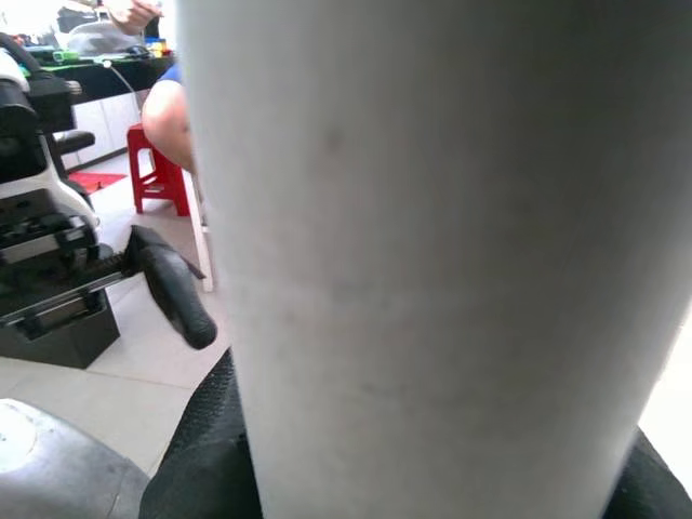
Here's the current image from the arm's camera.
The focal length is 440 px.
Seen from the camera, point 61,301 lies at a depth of 201mm.
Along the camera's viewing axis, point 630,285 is 51mm out.
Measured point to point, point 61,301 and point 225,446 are 174mm apart.
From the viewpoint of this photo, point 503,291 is 49mm away.
